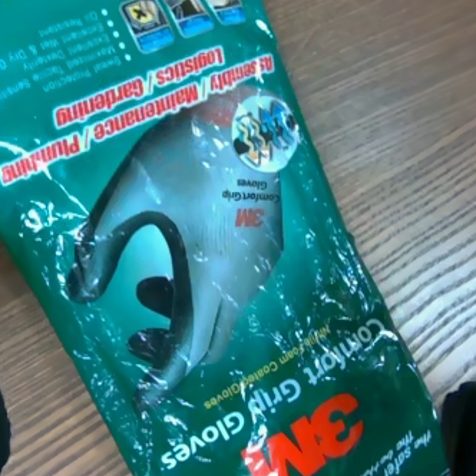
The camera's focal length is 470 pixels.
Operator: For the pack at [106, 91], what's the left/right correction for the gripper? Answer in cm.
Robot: 4.4 cm left
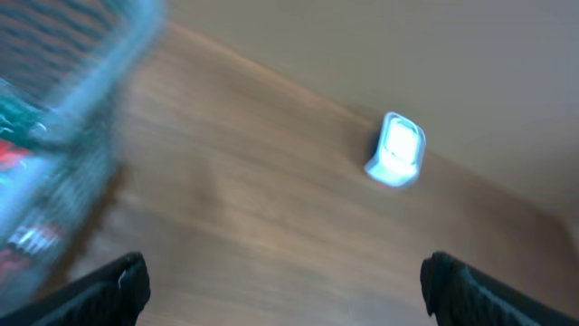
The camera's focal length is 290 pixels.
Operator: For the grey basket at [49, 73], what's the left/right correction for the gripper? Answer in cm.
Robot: 27.7 cm left
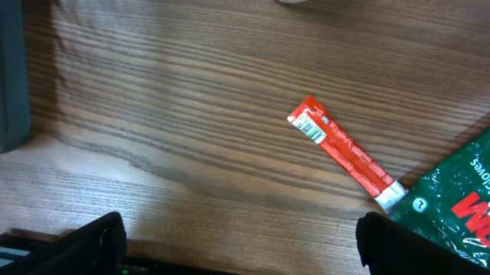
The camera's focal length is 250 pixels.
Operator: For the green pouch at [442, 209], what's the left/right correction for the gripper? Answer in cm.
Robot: 20.0 cm right
